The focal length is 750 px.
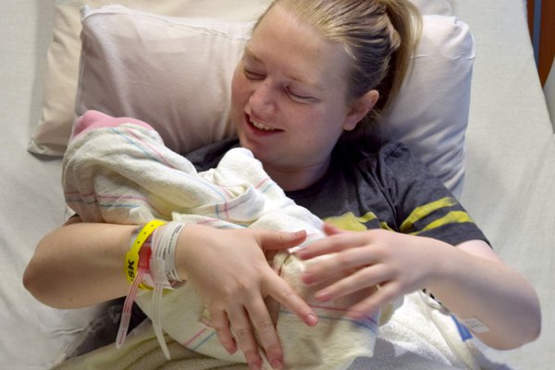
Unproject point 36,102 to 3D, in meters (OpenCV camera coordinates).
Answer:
(-0.58, -0.20, 1.80)

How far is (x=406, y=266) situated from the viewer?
1.00m

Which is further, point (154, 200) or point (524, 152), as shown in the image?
point (524, 152)

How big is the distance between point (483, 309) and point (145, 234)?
0.51 meters

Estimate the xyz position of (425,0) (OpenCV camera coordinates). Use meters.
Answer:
(0.36, -0.45, 1.84)

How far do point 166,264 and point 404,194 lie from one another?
554mm

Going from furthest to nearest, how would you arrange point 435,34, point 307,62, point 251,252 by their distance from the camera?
point 435,34 → point 307,62 → point 251,252

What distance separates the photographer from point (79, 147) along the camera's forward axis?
3.60 ft

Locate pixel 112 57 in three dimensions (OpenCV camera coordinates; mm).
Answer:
(-327, -252, 1490)

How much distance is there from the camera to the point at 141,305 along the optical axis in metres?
1.09

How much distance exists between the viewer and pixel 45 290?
1.10 metres

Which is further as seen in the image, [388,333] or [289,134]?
[289,134]

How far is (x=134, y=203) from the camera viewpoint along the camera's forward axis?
3.50 ft

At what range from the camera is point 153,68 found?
1.50 m

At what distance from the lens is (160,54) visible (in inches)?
59.7

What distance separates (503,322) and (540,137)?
84 centimetres

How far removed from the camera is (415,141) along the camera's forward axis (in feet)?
5.28

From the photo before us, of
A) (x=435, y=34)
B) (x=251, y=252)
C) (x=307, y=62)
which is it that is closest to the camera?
(x=251, y=252)

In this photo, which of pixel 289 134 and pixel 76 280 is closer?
pixel 76 280

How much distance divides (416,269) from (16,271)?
2.79ft

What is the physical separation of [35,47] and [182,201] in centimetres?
98

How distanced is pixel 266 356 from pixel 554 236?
949 mm

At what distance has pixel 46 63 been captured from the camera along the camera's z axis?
1833 mm
